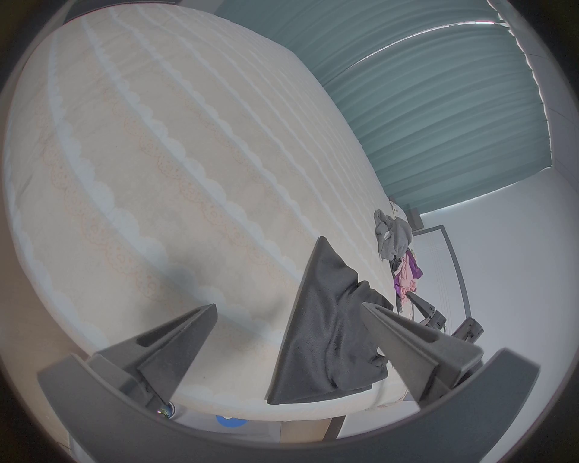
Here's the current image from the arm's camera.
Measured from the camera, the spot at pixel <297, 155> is twenty-six centimetres away.
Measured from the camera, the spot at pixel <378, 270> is forty-four centimetres away.
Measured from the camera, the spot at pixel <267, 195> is nineteen centimetres away.
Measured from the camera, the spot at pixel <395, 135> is one hundred twelve centimetres away.
